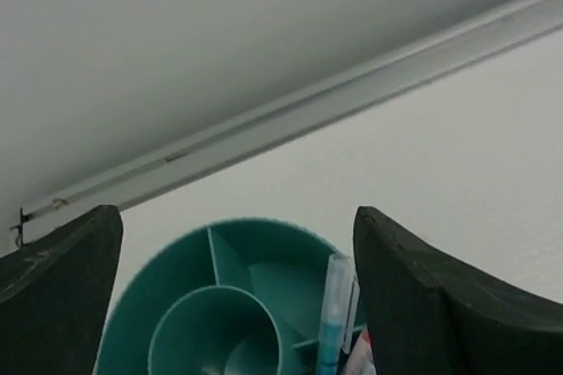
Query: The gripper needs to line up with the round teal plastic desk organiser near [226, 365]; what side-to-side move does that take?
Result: left 1.1 cm
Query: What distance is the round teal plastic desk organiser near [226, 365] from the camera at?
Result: roughly 30.5 cm
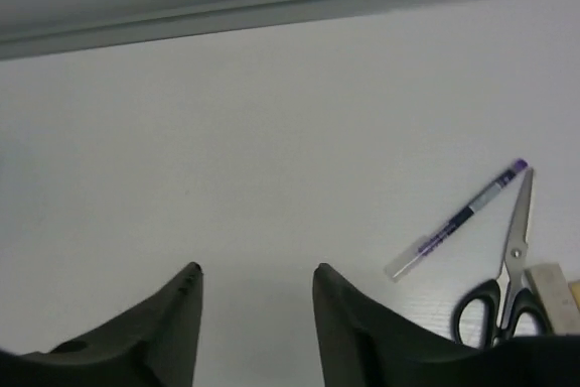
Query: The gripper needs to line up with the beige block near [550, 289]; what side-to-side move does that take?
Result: right 21.1 cm
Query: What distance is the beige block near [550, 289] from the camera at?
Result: roughly 28.4 cm
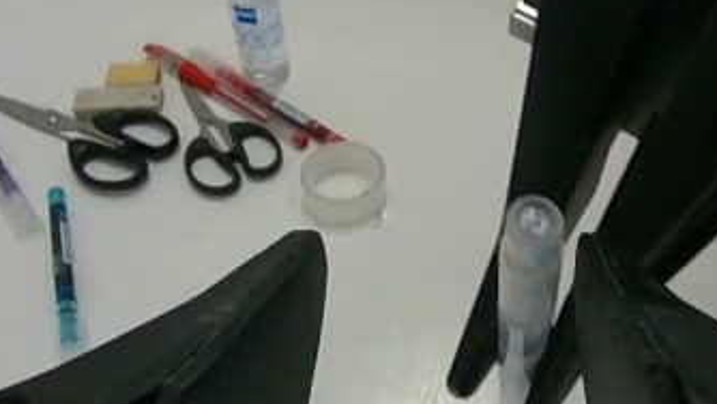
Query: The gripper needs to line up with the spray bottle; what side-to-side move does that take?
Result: left 13.6 cm
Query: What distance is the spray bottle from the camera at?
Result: roughly 52.2 cm
